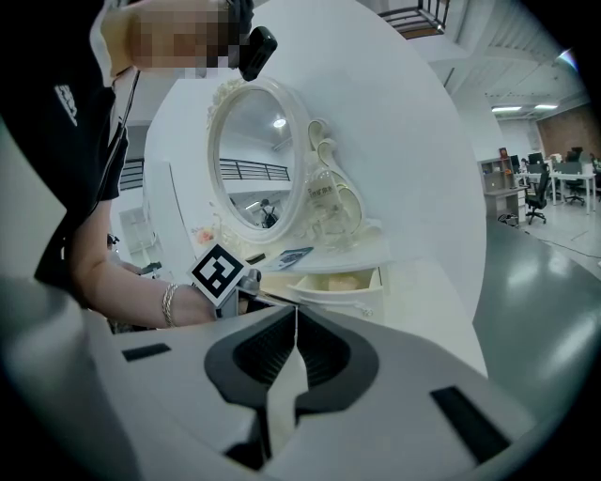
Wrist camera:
What is the distance between the camera and the surface at 390,169? (Unit: centimeters) Answer in JSON.
Answer: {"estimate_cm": 28.1}
What is the distance between the camera and the drawer seen at 343,285? (Unit: centimeters) Answer in JSON.
Answer: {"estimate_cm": 25.8}
What is the distance between the camera and the surface at 374,139? (Unit: centimeters) Answer in JSON.
Answer: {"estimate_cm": 27.4}
What is the distance between the camera and the surface at 214,309? (Unit: centimeters) Answer in JSON.
Answer: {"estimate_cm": 14.1}
